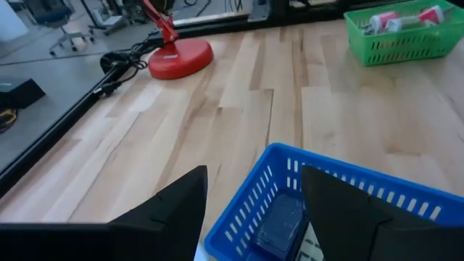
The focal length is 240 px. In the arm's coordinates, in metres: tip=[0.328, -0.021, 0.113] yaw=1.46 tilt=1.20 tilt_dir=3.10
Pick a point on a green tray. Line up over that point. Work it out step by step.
Green tray: pixel (421, 43)
Spot straight below the gripper: below the image
Gap right in the image ≈ 0.258 m
Gap up in the image ≈ 0.279 m
Image right, in the arm's axes = (cos(yaw), sin(yaw)) = (cos(1.46), sin(1.46)) = (0.111, 0.994)
Image up, in the arm's axes = (-sin(yaw), cos(yaw)) = (-0.994, 0.111)
Move = gap right * image right + gap up * image up = 0.258 * (0.111, 0.994) + 0.279 * (-0.994, 0.111) = (-0.249, 0.287) m
Goal = tip + move = (0.328, -0.021) + (-0.249, 0.287) = (0.079, 0.266) m
Length of the move = sqrt((-0.249)^2 + 0.287^2) = 0.380 m
Lined up already (within 0.02 m)? 0.380 >= 0.02, so no
